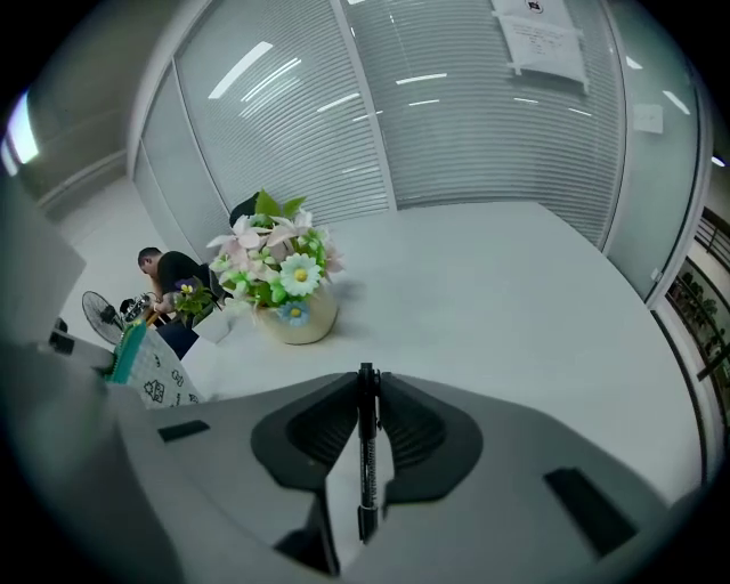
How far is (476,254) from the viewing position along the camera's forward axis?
1.047 feet

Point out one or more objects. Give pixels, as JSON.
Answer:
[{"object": "black pen", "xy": [366, 456]}, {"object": "fan", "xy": [98, 315]}, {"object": "sheet", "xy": [541, 40]}]

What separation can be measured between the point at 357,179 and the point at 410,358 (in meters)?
0.717

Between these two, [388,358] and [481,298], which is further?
[481,298]

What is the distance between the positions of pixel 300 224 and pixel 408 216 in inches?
19.25

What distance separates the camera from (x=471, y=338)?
7.68 inches

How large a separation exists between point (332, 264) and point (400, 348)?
14.3 centimetres

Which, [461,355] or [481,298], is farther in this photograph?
[481,298]

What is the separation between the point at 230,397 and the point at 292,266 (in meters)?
0.254

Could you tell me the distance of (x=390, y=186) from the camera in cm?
62.5

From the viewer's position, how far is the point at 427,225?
48.9 cm

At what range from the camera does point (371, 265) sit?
15.42 inches

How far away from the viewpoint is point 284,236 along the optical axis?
0.180 m

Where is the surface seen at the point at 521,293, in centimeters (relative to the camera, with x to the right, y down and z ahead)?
(24.0, 0.6, 21.6)

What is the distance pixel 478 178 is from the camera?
19.99 inches

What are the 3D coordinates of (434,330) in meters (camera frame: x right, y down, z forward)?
(0.089, 0.054, 0.221)

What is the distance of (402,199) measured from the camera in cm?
65.9

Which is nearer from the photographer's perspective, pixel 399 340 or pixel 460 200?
pixel 399 340
